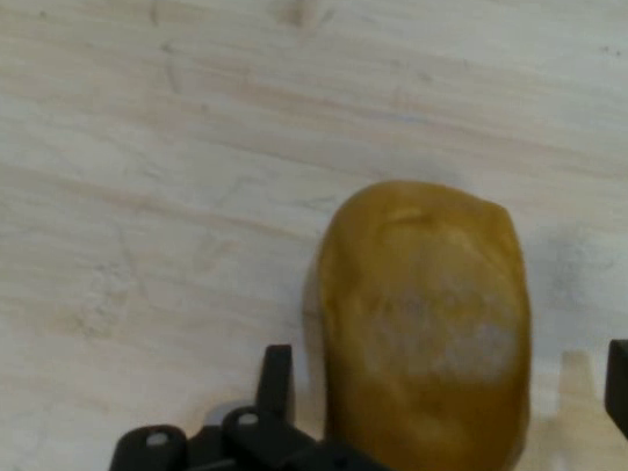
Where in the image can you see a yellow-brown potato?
(427, 320)

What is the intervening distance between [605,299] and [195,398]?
134mm

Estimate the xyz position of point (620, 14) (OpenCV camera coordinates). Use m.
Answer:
(0.107, -0.077, 0.247)

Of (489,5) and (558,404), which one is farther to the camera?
(489,5)

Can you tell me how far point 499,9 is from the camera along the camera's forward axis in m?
0.250

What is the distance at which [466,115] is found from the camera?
0.241 metres

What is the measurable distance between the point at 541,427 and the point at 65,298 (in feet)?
0.517

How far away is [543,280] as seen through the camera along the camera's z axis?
0.226 metres

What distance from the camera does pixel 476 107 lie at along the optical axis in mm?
242

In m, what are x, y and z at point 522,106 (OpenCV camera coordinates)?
(0.071, -0.044, 0.241)

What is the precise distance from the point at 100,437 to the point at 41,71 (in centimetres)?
13.0

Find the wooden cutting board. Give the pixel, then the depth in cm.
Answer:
[118, 176], 24.4 cm

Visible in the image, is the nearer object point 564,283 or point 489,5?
point 564,283

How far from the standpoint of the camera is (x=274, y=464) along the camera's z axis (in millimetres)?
116

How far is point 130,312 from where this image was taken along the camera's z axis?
23.1 centimetres

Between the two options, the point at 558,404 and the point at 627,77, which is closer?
the point at 558,404

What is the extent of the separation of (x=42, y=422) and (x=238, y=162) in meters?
0.106

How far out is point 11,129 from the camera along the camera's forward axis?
9.80 inches

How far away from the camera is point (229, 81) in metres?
0.249
